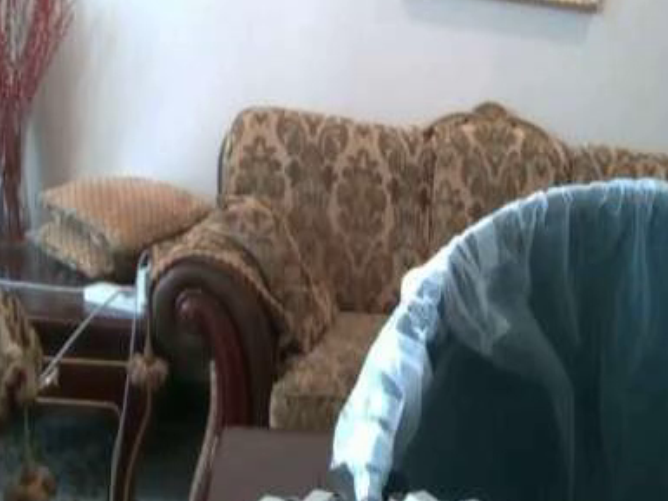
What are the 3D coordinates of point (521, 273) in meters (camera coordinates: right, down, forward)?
(0.084, 0.008, 0.252)

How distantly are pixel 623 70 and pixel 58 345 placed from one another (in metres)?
2.31

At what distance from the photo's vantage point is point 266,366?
1.50 m

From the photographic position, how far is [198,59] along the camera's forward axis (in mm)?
2286

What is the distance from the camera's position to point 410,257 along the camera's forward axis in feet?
6.73

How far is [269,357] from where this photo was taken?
4.956ft

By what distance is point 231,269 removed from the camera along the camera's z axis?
1477mm

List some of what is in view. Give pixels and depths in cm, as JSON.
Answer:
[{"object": "bin", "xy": [637, 449], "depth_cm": 26.1}]

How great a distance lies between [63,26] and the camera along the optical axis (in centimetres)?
223.7

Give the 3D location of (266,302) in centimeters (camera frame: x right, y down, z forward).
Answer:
(-17.9, 10.6, 151.9)

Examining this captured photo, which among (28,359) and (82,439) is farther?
(82,439)

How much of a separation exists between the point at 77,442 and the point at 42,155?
898 millimetres

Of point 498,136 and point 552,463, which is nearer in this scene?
point 552,463

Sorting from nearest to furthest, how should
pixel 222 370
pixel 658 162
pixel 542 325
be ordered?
pixel 542 325 < pixel 222 370 < pixel 658 162

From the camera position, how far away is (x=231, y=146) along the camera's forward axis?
6.724ft

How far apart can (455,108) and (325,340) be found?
1093mm

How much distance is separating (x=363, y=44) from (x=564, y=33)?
84.6 cm

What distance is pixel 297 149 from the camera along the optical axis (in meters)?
2.05
